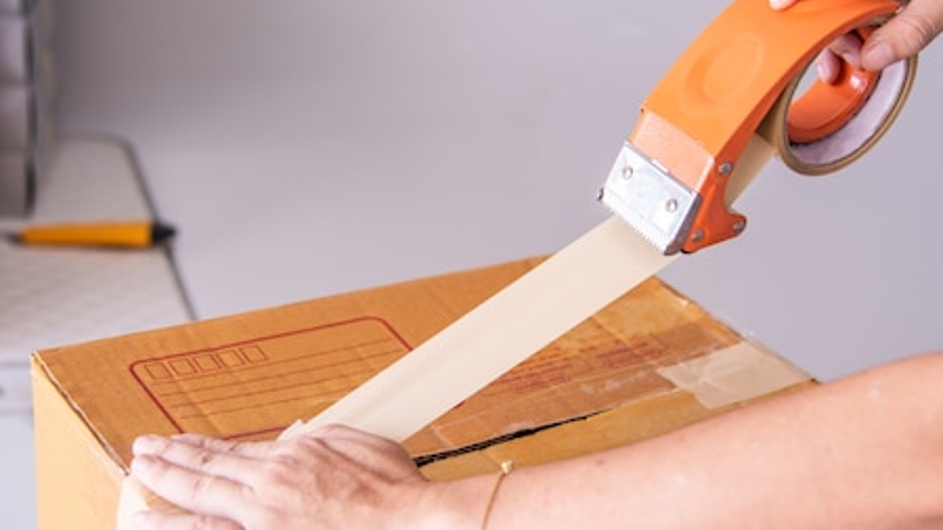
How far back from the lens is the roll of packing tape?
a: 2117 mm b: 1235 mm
b: 1235 mm
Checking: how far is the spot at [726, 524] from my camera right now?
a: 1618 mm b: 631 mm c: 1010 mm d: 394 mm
c: 1010 mm
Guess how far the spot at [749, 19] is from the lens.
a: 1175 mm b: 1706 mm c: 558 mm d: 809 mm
a: 1175 mm
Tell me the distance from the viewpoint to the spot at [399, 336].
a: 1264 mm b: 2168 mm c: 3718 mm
a: 1264 mm
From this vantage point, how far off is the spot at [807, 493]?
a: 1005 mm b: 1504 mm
a: 1005 mm
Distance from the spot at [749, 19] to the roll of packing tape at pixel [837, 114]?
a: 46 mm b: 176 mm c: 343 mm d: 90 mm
d: 90 mm
